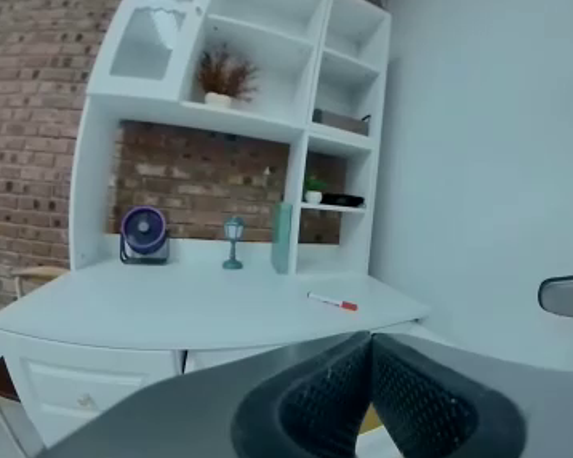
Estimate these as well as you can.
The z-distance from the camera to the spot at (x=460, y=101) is sixty-four centimetres.
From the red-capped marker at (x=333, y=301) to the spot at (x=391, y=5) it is one hundred seventy centimetres.
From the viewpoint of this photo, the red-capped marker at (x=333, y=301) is sixty-one centimetres away.
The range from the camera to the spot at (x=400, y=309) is fifty-seven centimetres.
